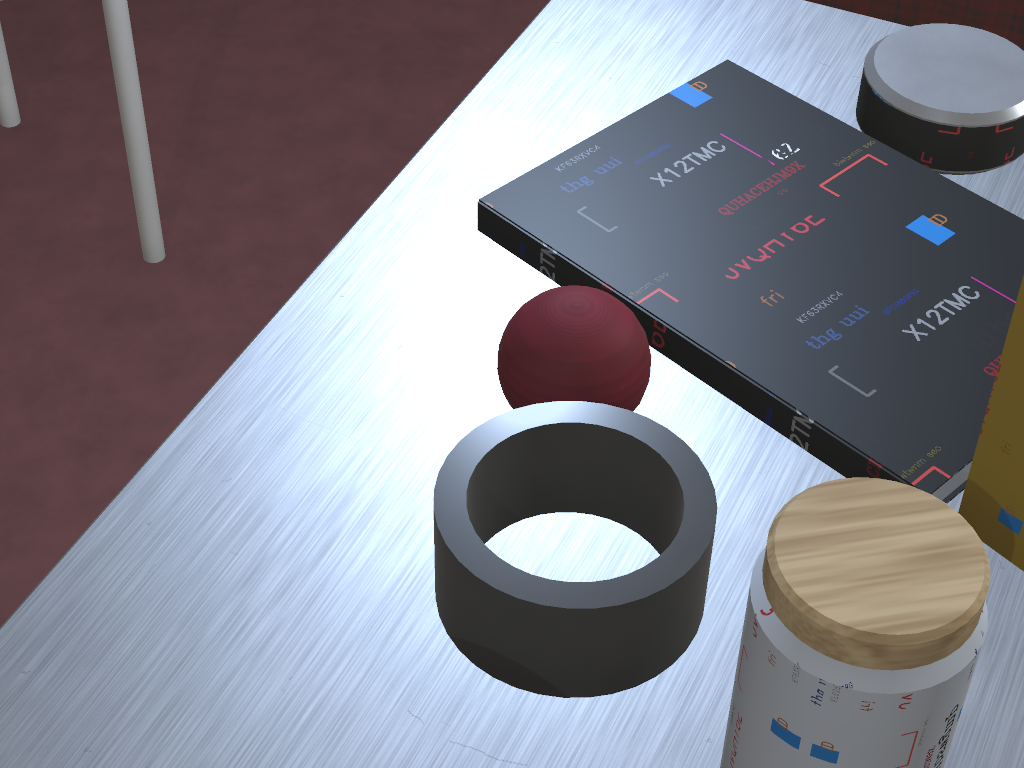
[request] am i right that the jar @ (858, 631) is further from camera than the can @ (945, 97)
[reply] No
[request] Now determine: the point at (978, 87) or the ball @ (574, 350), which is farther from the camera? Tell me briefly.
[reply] Farther: the point at (978, 87)
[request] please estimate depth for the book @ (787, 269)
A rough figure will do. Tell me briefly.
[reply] Close to 30 inches.
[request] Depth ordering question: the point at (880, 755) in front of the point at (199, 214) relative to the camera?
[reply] Yes
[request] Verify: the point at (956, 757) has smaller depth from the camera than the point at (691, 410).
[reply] Yes
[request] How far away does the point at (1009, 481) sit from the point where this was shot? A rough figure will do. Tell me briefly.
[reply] 25 inches or so.
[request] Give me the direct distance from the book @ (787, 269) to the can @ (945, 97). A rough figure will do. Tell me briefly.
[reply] Looks like 5 inches.
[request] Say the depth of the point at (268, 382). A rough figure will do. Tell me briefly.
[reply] I'd say 29 inches.
